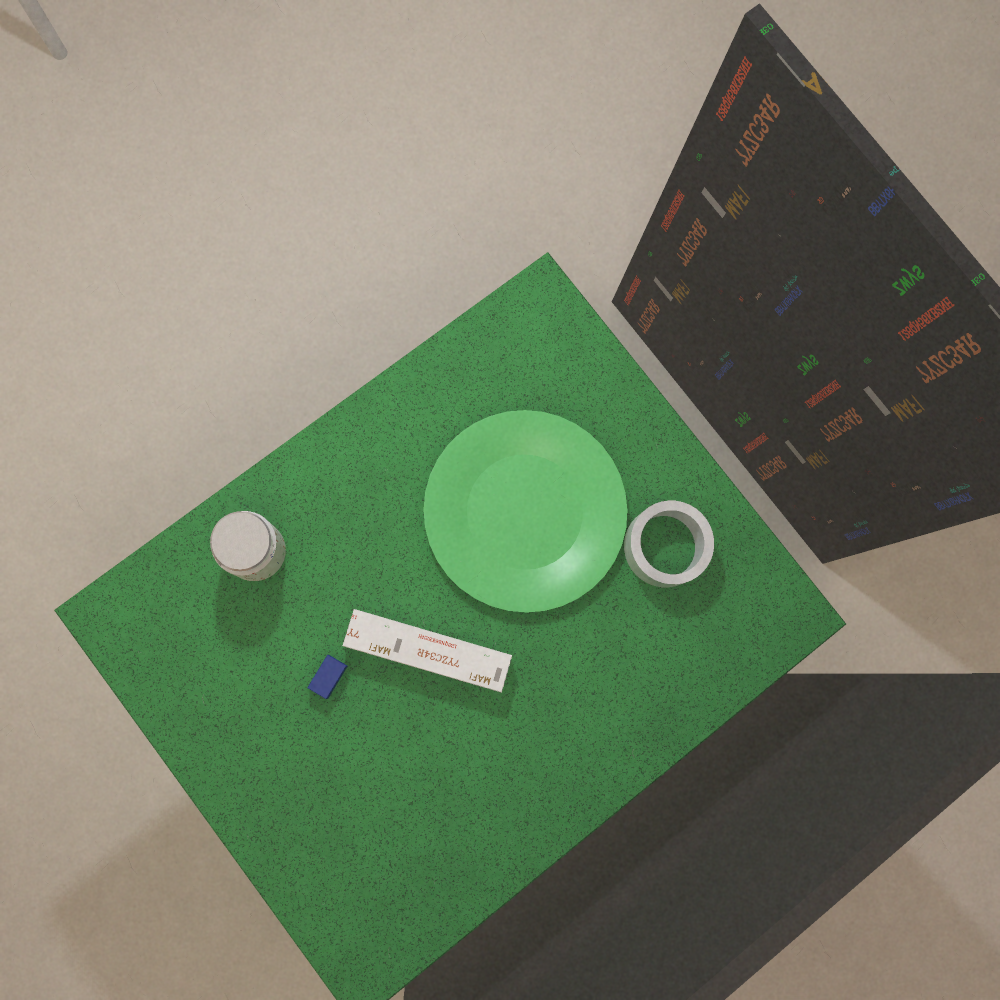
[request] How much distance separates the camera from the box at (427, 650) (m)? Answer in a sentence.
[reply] The box at (427, 650) is at a depth of 1.29 metres.
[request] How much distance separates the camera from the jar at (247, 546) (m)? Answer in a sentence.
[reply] The jar at (247, 546) is at a depth of 1.23 metres.
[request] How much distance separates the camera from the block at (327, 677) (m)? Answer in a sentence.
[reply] The block at (327, 677) is at a depth of 1.29 metres.
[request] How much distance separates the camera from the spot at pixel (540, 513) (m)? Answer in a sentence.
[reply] The spot at pixel (540, 513) is at a depth of 1.36 metres.
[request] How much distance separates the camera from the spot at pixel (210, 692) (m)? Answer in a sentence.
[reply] The spot at pixel (210, 692) is at a depth of 1.31 metres.
